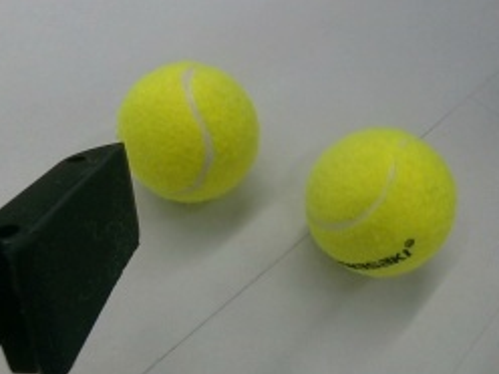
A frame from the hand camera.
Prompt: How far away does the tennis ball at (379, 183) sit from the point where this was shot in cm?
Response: Around 17.0 centimeters.

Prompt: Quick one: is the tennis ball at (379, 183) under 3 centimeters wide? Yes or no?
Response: No.

